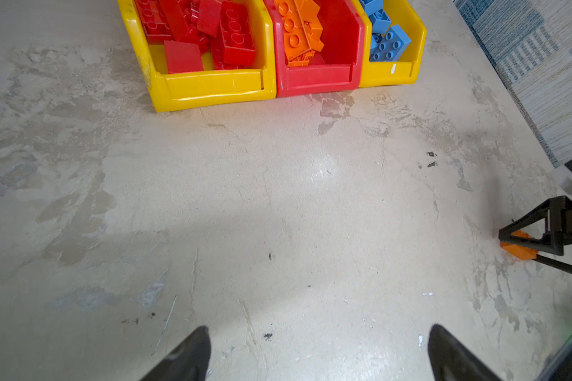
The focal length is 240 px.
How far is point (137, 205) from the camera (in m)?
0.204
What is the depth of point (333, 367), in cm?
21.6
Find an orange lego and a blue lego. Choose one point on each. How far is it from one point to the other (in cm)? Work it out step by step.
Orange lego: pixel (522, 254), depth ≈ 35.6 cm
Blue lego: pixel (396, 40), depth ≈ 32.8 cm
Offset in the image plane ≈ 34.9 cm
Depth offset = 35.6 - 32.8 = 2.8 cm
Total distance = sqrt(offset in the image plane^2 + depth offset^2) = sqrt(34.9^2 + 2.8^2) = 35.0 cm
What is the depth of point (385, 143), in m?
0.340
